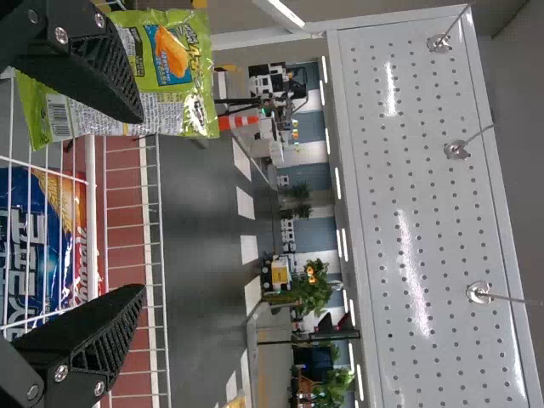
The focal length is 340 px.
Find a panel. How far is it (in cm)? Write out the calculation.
Location: (424, 255)
Endpoints: (350, 232), (506, 204)
Apparent size = sqrt((506 - 350)^2 + (232 - 204)^2) = 158 px
Physical size: about 19.7 cm
Distance from the camera = focal length * physical size / apparent size = 340 * 19.7 / 158 = 42.4 cm
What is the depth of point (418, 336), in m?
0.399
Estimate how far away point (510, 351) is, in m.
0.387
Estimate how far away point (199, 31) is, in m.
0.442
